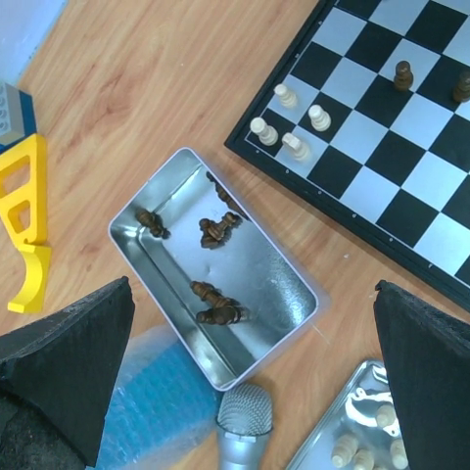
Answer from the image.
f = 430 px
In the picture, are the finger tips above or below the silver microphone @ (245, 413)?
In the picture, the finger tips are above the silver microphone @ (245, 413).
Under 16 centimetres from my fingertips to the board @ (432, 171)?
no
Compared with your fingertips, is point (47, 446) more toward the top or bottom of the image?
Point (47, 446) is closer to the bottom edge than the fingertips.
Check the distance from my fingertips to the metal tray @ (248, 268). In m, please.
My estimate: 0.248 metres.
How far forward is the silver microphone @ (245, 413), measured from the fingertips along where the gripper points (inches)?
1.0 inches from the fingertips.
